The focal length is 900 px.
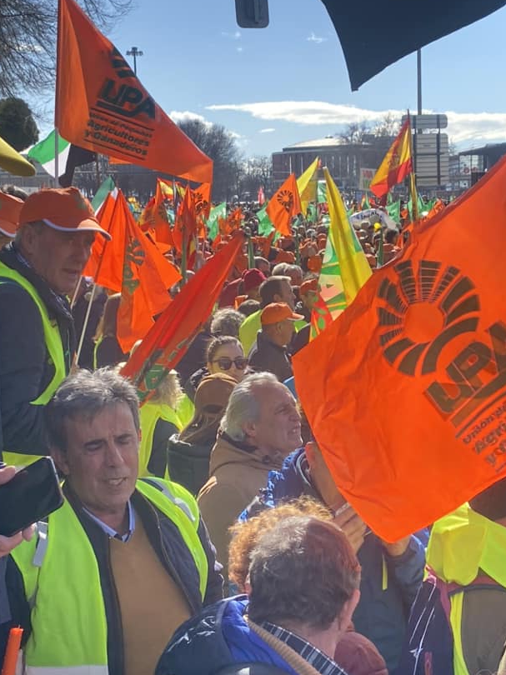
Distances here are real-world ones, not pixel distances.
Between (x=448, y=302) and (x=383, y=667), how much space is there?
99 centimetres

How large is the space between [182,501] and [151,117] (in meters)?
3.38

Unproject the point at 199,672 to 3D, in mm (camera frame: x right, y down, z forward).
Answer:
(-102, 641, 1704)

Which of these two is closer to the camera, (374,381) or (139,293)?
(374,381)

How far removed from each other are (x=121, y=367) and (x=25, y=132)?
1832 cm

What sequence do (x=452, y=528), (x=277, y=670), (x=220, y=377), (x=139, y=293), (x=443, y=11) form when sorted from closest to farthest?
1. (x=277, y=670)
2. (x=452, y=528)
3. (x=443, y=11)
4. (x=220, y=377)
5. (x=139, y=293)

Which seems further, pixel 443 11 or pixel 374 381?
pixel 443 11

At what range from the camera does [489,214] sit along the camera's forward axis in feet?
8.20

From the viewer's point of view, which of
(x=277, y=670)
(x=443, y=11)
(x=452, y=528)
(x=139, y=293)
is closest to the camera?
(x=277, y=670)

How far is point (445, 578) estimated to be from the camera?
226 cm

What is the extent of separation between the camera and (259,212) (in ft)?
74.8

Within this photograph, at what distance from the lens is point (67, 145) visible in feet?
29.7

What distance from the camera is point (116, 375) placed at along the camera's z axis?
2.86 m

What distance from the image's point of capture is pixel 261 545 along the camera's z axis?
2.04 metres

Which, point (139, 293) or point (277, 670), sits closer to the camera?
point (277, 670)

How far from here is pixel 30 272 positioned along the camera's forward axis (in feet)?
11.5

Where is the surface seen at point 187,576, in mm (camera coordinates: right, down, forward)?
(-182, 668, 2497)

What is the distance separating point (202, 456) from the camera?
13.7 ft

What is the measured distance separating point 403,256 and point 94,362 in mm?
3671

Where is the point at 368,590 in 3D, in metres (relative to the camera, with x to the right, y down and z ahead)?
(0.35, 0.77, 2.72)

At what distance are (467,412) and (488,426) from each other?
72 mm

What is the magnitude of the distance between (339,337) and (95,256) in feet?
13.9

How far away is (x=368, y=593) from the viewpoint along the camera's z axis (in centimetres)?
272
